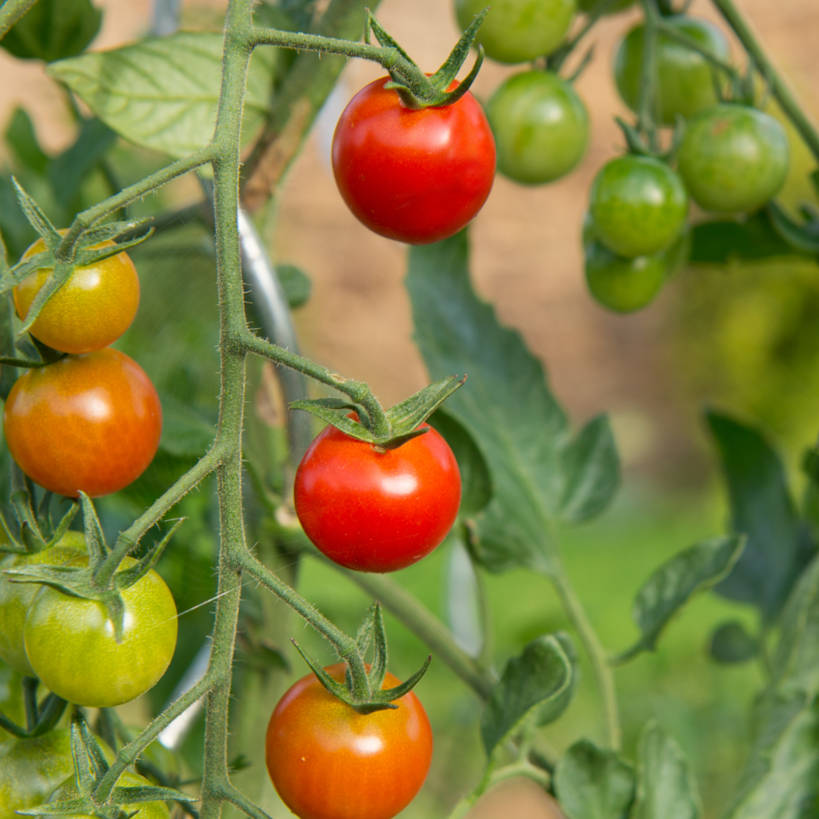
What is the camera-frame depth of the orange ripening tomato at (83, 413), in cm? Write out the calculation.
Opposite edges: (3, 422), (162, 422)
Real size parallel to the image plane ~ 2.8 cm
Apparent size = 162 - 3 = 159 px
Focal length ~ 3090 px
Distance from the camera = focal length * real size / apparent size = 3090 * 2.8 / 159 = 54.4 cm
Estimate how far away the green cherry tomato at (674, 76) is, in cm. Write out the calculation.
Opposite edges: (614, 61), (728, 61)
Real size parallel to the image plane ~ 2.6 cm
Apparent size = 728 - 614 = 114 px
Distance from the camera = focal length * real size / apparent size = 3090 * 2.6 / 114 = 70.5 cm
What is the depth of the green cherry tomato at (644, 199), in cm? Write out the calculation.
Opposite edges: (631, 153), (631, 257)
Real size parallel to the image plane ~ 2.2 cm
Apparent size = 257 - 153 = 104 px
Distance from the camera = focal length * real size / apparent size = 3090 * 2.2 / 104 = 65.4 cm
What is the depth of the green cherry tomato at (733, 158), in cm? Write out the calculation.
Opposite edges: (677, 158), (789, 158)
Real size parallel to the image plane ~ 2.4 cm
Apparent size = 789 - 677 = 112 px
Distance from the camera = focal length * real size / apparent size = 3090 * 2.4 / 112 = 66.2 cm
